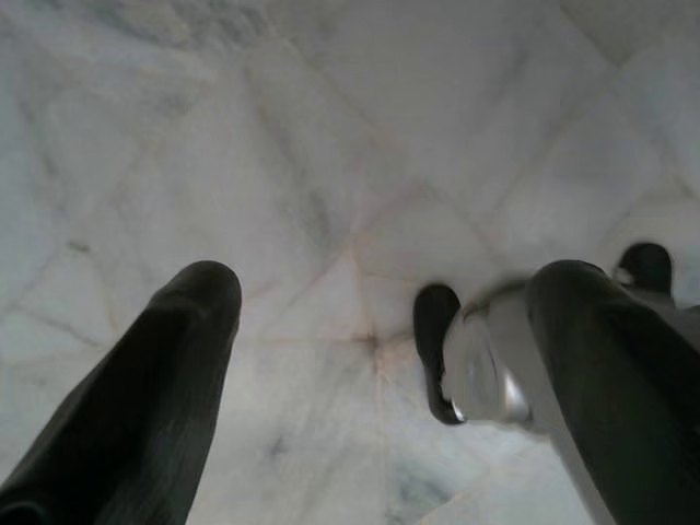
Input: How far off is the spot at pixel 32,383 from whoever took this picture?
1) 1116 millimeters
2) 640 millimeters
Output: 2
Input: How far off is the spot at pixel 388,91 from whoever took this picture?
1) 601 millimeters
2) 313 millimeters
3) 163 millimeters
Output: 1
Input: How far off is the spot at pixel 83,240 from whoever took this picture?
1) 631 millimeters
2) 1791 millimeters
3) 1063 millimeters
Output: 1
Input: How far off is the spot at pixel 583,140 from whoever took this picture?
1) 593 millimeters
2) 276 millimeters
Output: 1
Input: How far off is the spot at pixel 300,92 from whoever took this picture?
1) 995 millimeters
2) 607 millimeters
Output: 2
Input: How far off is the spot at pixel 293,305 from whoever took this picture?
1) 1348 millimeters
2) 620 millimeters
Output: 2
